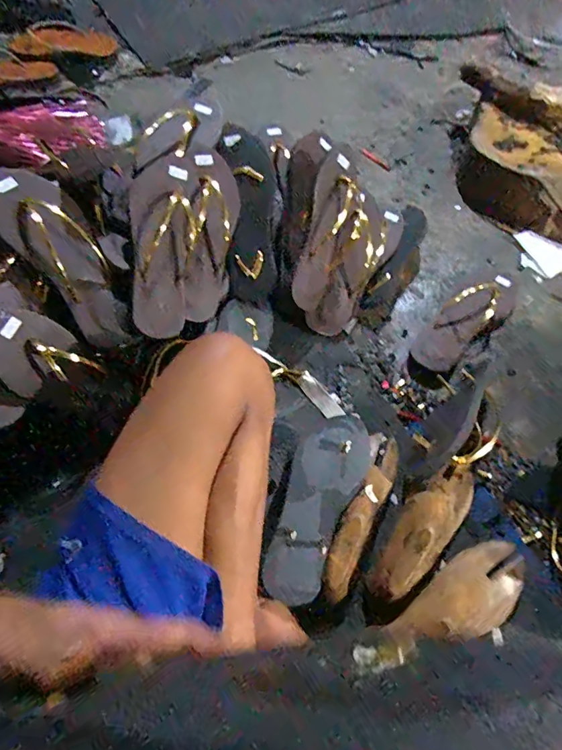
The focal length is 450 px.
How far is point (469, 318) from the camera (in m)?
0.741
